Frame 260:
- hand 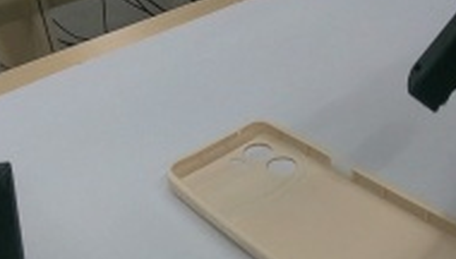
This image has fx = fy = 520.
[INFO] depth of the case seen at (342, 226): 27 cm
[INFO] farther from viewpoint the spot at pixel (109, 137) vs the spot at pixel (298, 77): the spot at pixel (298, 77)
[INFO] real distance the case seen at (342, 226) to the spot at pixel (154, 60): 25 cm
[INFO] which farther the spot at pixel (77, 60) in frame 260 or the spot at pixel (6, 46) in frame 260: the spot at pixel (6, 46) in frame 260
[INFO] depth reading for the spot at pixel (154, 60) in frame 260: 46 cm
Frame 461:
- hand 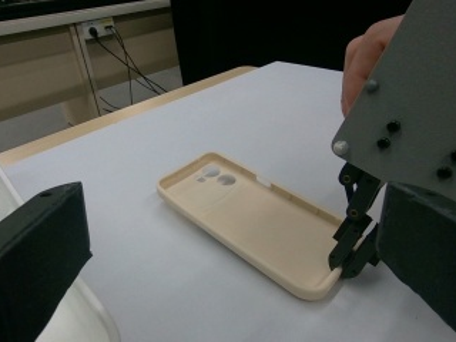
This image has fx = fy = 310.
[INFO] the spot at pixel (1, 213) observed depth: 28 cm
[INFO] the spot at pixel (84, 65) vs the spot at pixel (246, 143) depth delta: 93 cm
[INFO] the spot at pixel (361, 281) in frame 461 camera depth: 22 cm
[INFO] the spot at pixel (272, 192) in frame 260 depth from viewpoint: 29 cm
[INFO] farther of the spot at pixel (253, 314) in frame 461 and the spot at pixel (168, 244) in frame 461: the spot at pixel (168, 244) in frame 461
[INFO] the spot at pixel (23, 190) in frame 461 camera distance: 31 cm
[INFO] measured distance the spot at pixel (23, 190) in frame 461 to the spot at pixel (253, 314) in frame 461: 27 cm
